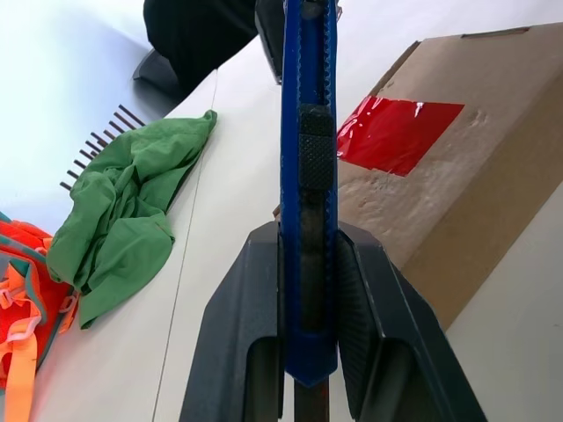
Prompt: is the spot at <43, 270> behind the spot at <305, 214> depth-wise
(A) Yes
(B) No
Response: (A)

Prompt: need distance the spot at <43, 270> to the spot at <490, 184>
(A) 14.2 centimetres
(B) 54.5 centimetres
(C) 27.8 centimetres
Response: (B)

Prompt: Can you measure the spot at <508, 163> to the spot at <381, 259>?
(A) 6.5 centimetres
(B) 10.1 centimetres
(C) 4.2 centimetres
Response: (B)

